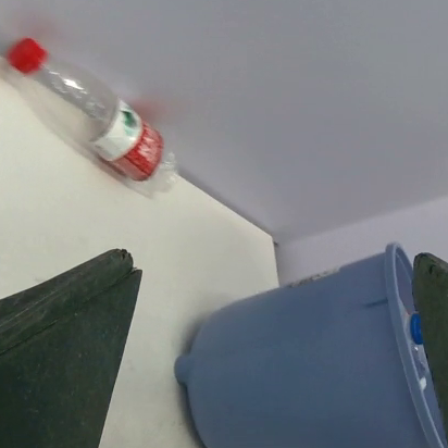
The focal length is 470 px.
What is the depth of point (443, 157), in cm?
74.9
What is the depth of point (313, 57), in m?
0.51
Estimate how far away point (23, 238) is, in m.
0.41
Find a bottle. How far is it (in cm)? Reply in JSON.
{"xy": [125, 140], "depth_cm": 50.6}
